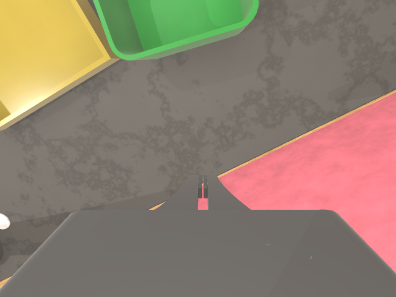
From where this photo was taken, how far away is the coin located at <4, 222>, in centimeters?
33.4 cm

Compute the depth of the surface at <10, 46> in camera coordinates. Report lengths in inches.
9.8 in

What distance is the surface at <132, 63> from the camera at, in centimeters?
24.8 cm

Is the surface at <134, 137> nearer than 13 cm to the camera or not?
no

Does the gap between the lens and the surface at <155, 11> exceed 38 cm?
no

